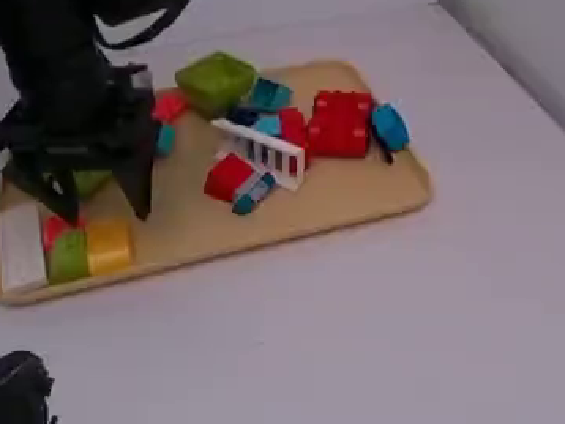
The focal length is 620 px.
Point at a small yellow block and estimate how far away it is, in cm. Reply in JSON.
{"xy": [109, 237], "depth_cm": 50.1}
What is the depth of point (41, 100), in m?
0.406
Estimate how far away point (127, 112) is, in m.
0.445
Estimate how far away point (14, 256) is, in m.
0.495
